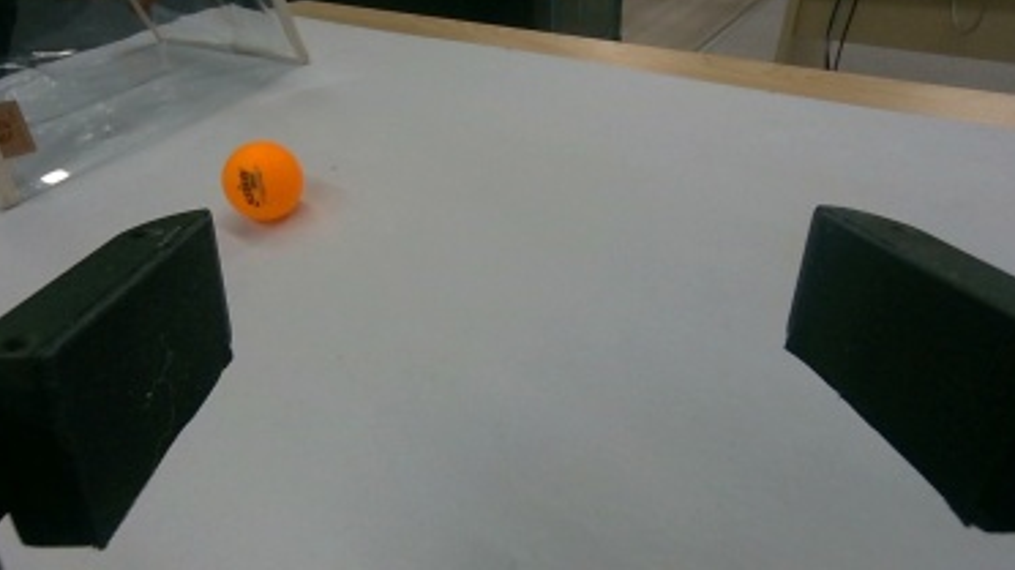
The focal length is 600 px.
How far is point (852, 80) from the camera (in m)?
0.419
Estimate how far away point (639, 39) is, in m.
2.362
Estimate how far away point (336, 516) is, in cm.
17.9
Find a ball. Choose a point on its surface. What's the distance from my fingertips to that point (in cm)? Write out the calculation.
Where the fingertips would meet: pixel (512, 277), depth ≈ 11.2 cm
Ball: pixel (260, 181), depth ≈ 28.8 cm
Forward = object depth - fingertip depth = 28.8 - 11.2 = 17.6 cm
Right of the fingertips ≈ -10.8 cm
Down from the fingertips ≈ -3.6 cm
Distance = sqrt(forward^2 + right^2 + down^2) = sqrt(17.6^2 + (-10.8)^2 + (-3.6)^2) = 21.0 cm
